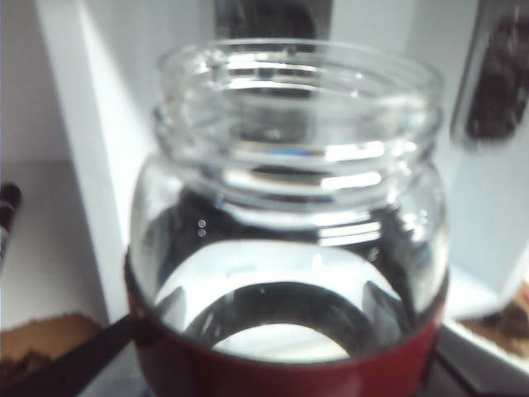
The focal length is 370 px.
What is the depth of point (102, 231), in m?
0.15
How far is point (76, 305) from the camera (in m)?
0.28
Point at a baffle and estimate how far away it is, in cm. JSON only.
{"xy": [269, 19], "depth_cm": 12.3}
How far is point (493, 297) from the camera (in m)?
0.26
